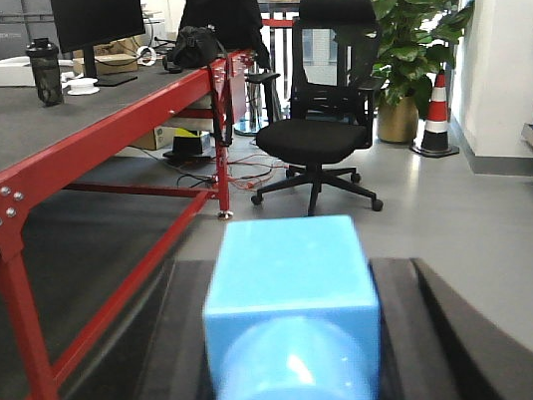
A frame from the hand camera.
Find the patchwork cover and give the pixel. Patchwork cover not found
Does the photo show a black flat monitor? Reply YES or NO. YES
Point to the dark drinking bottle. (44,72)
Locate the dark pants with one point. Not in view
